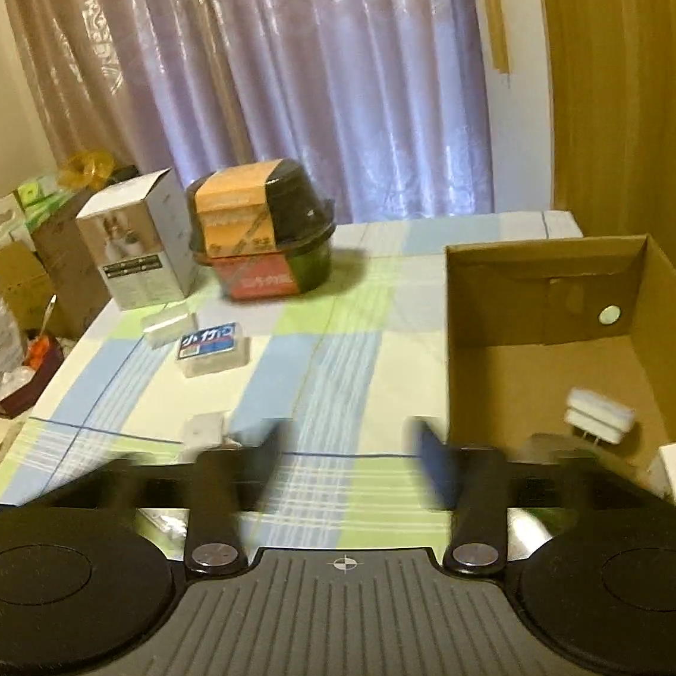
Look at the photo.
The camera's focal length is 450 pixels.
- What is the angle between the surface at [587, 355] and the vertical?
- Around 88 deg.
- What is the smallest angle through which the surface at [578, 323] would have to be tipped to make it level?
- Around 89 deg.
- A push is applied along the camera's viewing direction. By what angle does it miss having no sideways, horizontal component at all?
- Around 50 deg.
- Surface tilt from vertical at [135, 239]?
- Around 0 deg.
